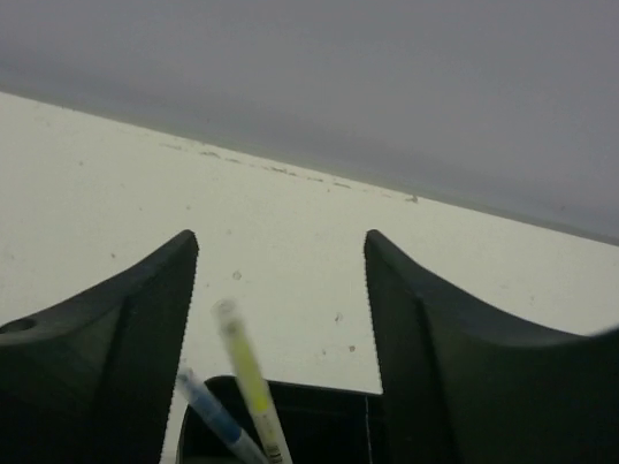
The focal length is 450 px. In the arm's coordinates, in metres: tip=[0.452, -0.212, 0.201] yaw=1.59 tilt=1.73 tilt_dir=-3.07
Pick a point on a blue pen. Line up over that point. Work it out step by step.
Blue pen: pixel (196, 392)
Where the gripper would land: (224, 397)
Gap right in the image ≈ -0.014 m
Gap up in the image ≈ -0.006 m
Image right, in the arm's axes = (cos(yaw), sin(yaw)) = (cos(1.59), sin(1.59)) = (-0.019, 1.000)
Image up, in the arm's axes = (-sin(yaw), cos(yaw)) = (-1.000, -0.019)
Move = gap right × image right + gap up × image up = -0.014 × (-0.019, 1.000) + (-0.006) × (-1.000, -0.019) = (0.006, -0.014) m
Goal = tip + move = (0.452, -0.212) + (0.006, -0.014) = (0.458, -0.226) m
Length of the move = √(0.006² + (-0.014)²) = 0.015 m
Lined up before the move (within 0.02 m)? 0.015 < 0.02, so yes
